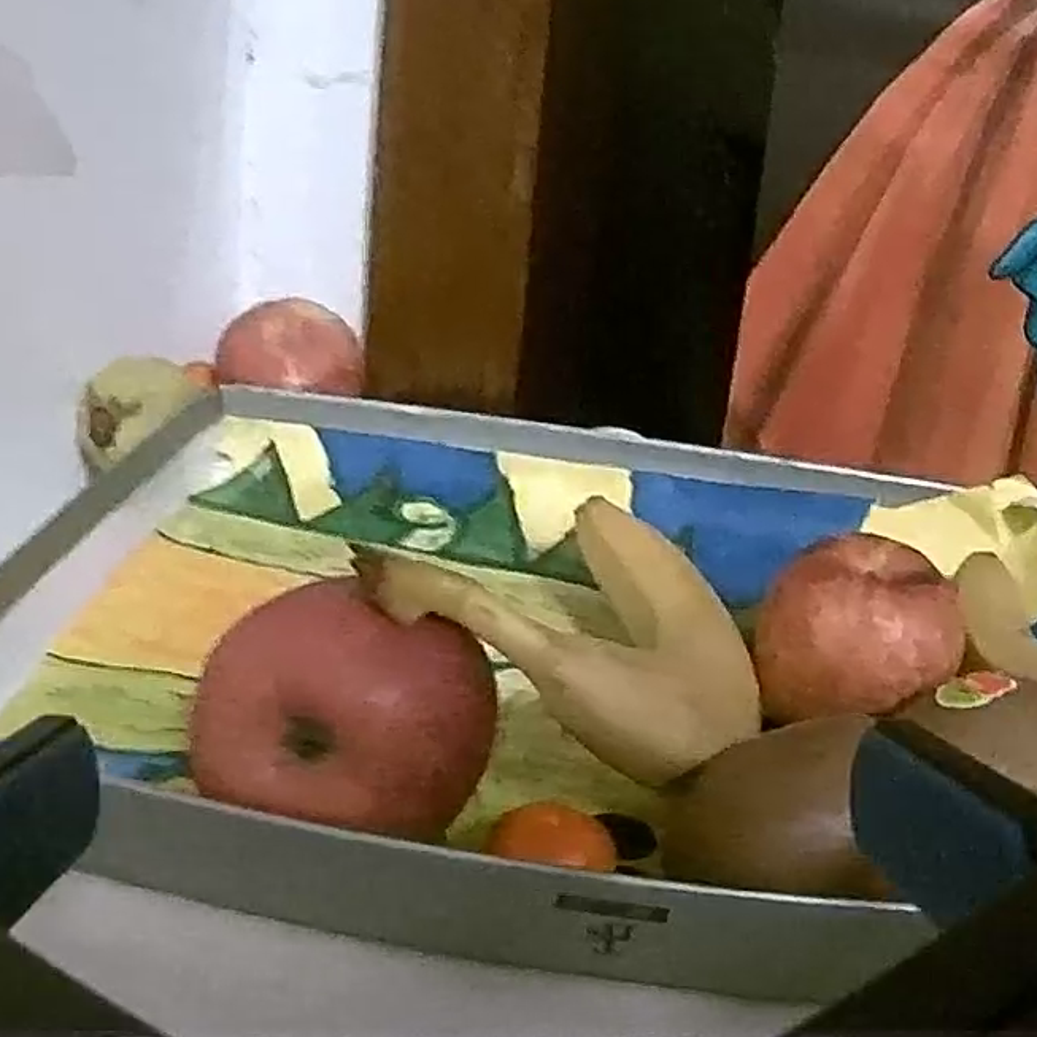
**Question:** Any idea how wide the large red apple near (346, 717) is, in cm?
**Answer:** Approx. 6.6 centimetres

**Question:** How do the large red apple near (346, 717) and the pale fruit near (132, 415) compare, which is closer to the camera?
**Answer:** The large red apple

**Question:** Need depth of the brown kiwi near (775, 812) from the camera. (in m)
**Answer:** Approx. 0.240 metres

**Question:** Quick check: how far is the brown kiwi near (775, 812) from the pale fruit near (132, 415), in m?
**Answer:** Approx. 0.301 metres

